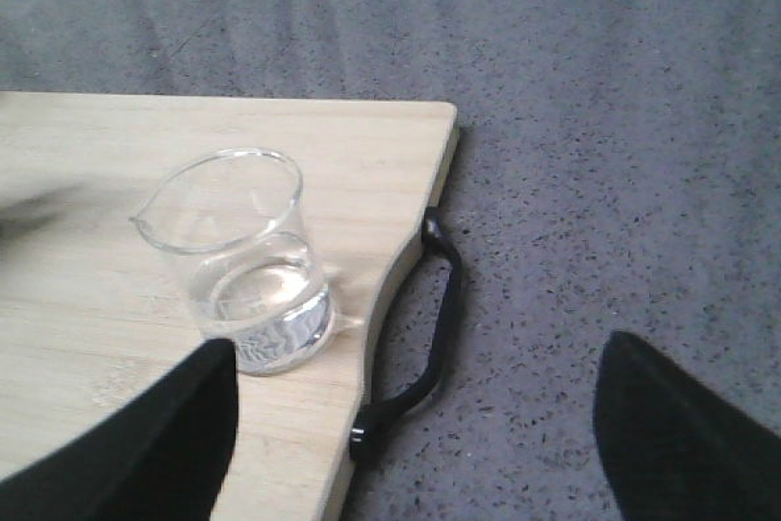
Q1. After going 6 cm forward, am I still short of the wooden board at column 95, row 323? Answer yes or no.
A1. yes

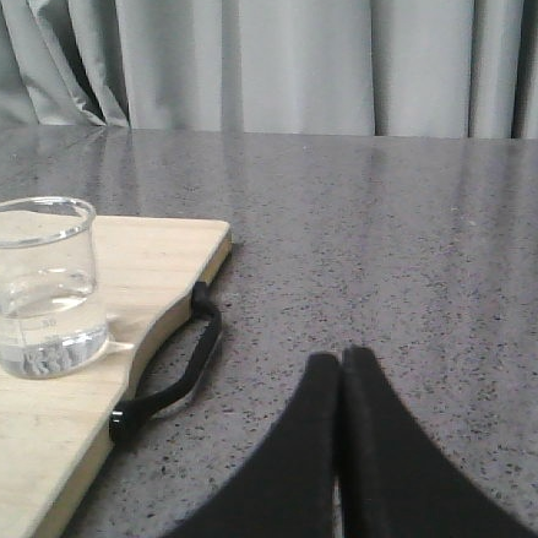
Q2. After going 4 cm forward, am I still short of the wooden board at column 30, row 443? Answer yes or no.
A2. yes

